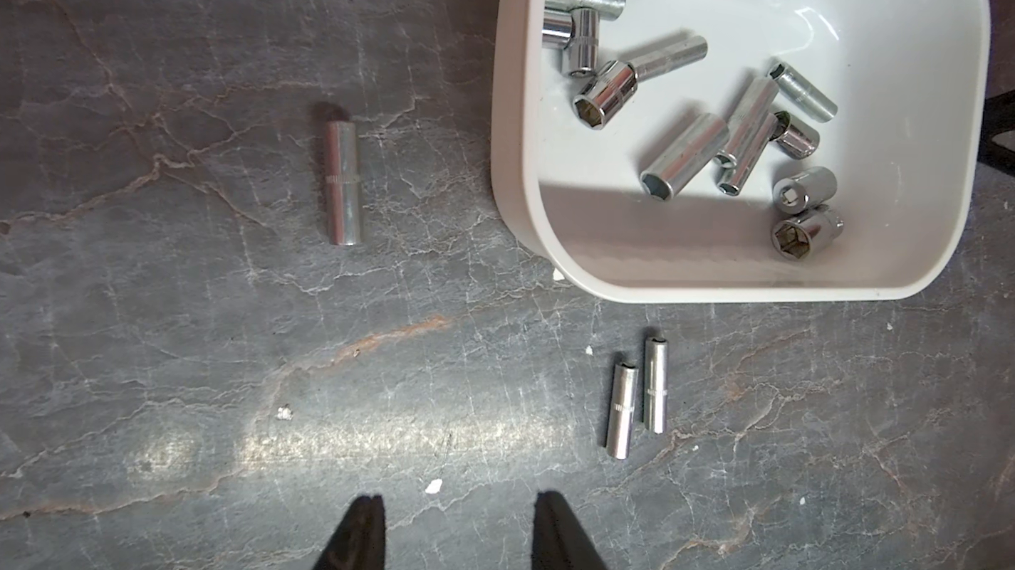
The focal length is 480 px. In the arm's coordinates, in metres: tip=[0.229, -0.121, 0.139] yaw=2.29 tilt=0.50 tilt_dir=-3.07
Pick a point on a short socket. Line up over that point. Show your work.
Short socket: pixel (801, 191)
Going straight down, the gripper lands at: (368, 343)
Gap right in the picture ≈ 0.243 m
Gap up in the picture ≈ 0.065 m
Picture right, in the arm's axes = (cos(yaw), sin(yaw)) = (cos(2.29), sin(2.29)) = (-0.659, 0.752)
Picture up, in the arm's axes = (-sin(yaw), cos(yaw)) = (-0.752, -0.659)
Move = gap right × picture right + gap up × picture up = 0.243 × (-0.659, 0.752) + 0.065 × (-0.752, -0.659) = (-0.209, 0.140) m
New position = tip + move = (0.229, -0.121) + (-0.209, 0.140) = (0.020, 0.019) m
Distance to move = √((-0.209)² + 0.140²) = 0.252 m
Already lined up (within 0.02 m)? 0.252 ≥ 0.02, so no
